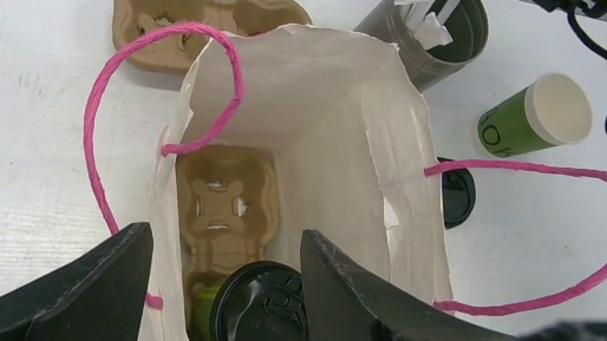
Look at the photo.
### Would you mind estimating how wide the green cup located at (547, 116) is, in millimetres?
Around 72 millimetres, I'd say.

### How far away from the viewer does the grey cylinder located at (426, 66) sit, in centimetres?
That's 43.5 centimetres.

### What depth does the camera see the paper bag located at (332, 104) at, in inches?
13.3 inches.

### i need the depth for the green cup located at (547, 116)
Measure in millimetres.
Estimated at 513 millimetres.

